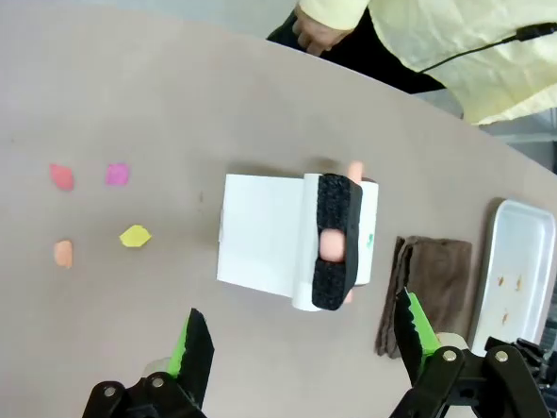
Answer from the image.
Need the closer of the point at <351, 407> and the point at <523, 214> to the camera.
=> point at <351, 407>
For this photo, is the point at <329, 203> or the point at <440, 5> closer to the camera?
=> point at <329, 203>
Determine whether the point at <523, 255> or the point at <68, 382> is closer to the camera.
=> point at <68, 382>
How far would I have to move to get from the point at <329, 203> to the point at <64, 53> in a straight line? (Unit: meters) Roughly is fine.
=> 0.27
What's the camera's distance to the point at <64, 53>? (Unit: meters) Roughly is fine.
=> 0.25
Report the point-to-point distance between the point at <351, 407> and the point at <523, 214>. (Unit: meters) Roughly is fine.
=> 0.49
